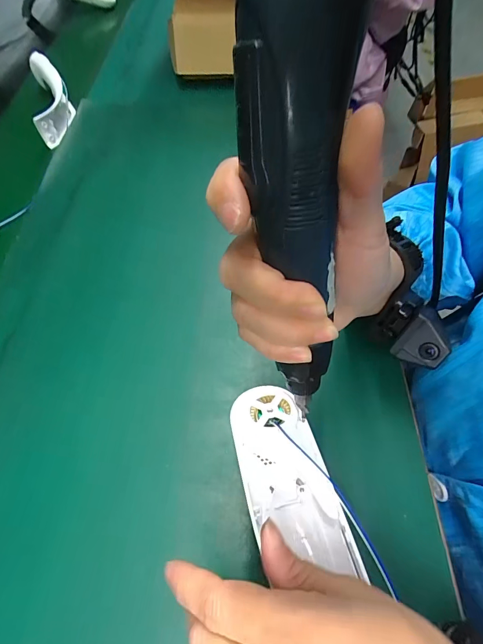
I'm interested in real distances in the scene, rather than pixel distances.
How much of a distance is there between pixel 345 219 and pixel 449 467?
0.202 meters

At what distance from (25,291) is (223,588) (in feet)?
1.118

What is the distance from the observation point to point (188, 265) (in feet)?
1.832

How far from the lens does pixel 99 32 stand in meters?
0.671

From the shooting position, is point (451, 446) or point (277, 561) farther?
point (451, 446)

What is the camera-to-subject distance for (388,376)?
26.9 centimetres

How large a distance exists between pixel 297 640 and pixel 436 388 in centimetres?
18.1

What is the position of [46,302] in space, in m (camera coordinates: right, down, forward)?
(-0.210, -0.021, 0.372)

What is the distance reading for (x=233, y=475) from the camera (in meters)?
0.251

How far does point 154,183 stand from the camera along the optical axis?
0.581 m

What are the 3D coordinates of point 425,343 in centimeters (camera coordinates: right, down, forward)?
(11.5, 1.4, 21.7)

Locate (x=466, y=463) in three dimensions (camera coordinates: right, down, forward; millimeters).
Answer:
(144, 90, 222)

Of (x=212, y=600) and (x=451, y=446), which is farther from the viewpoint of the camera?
(x=451, y=446)

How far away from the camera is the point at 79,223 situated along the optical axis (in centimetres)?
47.7

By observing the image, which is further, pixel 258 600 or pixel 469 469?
pixel 469 469

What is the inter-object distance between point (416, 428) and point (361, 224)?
0.189 metres

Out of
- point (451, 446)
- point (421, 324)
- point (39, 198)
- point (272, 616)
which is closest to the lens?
point (272, 616)

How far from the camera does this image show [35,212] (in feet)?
1.345

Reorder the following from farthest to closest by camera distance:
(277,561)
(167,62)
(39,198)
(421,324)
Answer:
(167,62) → (39,198) → (421,324) → (277,561)

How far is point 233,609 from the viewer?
5.47 inches

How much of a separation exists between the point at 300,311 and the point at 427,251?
0.541ft

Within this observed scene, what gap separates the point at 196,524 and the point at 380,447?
0.473ft

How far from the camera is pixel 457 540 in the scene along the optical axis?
24.0 centimetres
